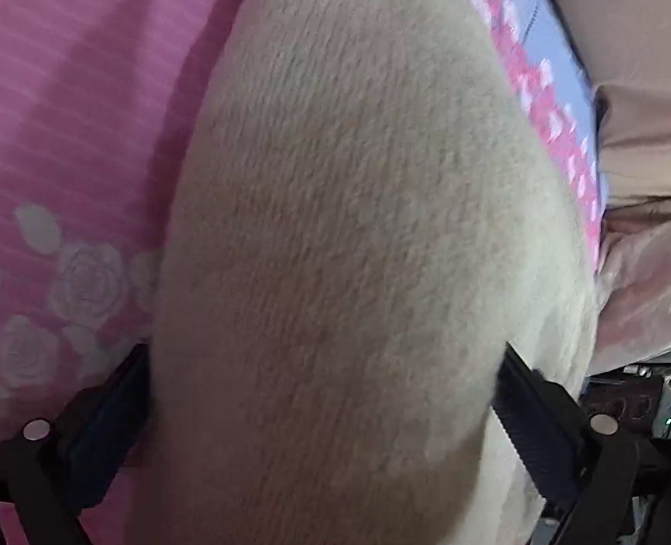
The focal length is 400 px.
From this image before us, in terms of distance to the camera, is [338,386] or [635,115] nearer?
[338,386]

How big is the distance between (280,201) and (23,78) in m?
0.079

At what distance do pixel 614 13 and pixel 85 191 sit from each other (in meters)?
0.547

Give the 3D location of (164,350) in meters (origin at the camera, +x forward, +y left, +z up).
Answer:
(0.095, 0.044, -0.021)

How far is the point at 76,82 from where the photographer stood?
0.270 feet

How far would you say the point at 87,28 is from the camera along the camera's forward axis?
7.9 cm

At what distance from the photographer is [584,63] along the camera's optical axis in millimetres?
426

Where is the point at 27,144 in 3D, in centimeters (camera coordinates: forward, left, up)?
(7.6, 8.0, 3.1)

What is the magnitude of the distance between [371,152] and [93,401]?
9.1cm

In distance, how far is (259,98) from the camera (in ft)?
0.295

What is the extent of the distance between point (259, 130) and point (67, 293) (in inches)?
2.77

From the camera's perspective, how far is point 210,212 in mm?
91

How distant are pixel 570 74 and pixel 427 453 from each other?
0.514m

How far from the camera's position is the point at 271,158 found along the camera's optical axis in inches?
3.49

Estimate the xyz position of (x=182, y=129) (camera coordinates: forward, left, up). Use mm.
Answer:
(109, 47, 43)

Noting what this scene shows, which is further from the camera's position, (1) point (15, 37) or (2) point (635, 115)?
(2) point (635, 115)

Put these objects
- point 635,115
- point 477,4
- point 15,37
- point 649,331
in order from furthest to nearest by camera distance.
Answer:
point 649,331 > point 635,115 > point 477,4 > point 15,37

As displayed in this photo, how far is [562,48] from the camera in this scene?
373 millimetres

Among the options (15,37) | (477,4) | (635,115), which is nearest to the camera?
(15,37)

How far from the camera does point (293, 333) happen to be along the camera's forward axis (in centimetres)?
8.6

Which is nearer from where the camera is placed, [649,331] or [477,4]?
[477,4]

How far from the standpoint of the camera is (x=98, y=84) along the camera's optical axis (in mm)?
87

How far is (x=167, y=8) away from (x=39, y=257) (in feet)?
0.275
